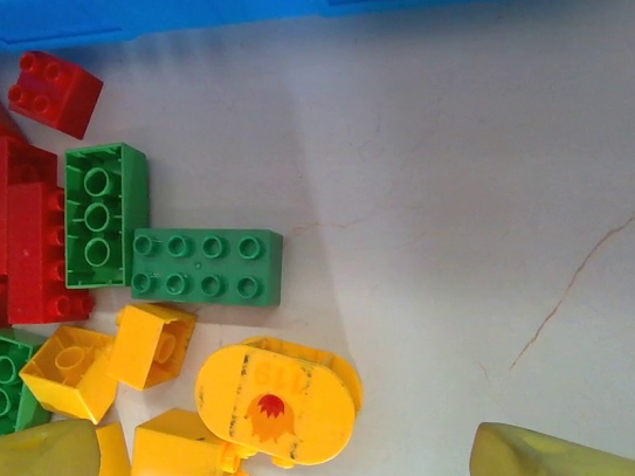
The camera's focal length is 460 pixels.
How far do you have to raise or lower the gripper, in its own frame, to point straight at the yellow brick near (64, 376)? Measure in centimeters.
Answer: 5.9 cm down.
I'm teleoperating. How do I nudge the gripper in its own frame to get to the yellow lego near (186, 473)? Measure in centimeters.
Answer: 3.9 cm left / 7.7 cm down / 5.7 cm forward.
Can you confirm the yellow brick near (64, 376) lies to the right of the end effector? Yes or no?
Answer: No.
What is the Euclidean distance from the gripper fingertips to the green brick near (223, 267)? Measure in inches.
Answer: 4.2 in.
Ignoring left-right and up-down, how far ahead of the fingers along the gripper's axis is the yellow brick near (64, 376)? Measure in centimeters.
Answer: 9.4 cm.
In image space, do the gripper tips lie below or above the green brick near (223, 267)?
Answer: Below.
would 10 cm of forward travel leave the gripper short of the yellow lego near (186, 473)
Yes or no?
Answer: No.
